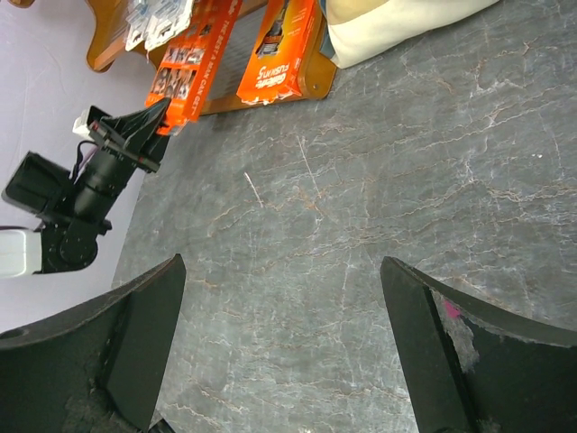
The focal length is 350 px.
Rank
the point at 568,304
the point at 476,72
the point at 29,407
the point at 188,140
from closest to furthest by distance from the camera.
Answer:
the point at 29,407
the point at 568,304
the point at 476,72
the point at 188,140

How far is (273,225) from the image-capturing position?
0.398 metres

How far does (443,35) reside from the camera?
1.007 ft

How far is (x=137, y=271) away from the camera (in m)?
0.620

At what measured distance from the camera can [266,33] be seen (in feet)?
1.434

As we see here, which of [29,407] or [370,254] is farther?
[370,254]

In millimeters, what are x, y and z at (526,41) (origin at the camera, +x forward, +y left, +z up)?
(256, -176, 129)

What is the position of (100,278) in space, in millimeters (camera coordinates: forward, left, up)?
(751, 400, -131)

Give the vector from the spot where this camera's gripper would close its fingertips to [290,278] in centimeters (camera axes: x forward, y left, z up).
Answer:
(21.0, -0.6, -4.1)

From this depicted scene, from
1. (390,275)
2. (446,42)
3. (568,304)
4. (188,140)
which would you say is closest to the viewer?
(390,275)

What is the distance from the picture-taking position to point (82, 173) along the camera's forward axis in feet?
1.540

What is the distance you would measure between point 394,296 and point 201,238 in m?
0.399

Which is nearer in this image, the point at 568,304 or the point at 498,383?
the point at 498,383

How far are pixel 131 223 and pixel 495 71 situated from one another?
0.652 metres

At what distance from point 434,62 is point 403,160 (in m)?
0.091

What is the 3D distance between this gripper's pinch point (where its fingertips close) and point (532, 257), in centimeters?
17.1

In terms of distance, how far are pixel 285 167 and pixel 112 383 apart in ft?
1.116

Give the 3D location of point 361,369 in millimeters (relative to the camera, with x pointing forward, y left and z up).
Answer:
(279, -60, -121)

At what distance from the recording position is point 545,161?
0.228 meters

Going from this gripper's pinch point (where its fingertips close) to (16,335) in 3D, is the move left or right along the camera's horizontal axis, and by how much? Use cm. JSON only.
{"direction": "left", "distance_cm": 5.5}

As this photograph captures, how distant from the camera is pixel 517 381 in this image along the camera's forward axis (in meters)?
0.063

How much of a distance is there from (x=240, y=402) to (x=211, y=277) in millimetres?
156

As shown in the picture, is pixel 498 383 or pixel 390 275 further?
pixel 390 275

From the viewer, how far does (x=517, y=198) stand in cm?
23.4

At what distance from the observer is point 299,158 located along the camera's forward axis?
39.7 cm

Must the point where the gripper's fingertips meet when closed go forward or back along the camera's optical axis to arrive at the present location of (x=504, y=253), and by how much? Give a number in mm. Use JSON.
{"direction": "forward", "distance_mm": 82}

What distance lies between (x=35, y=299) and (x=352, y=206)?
0.671m
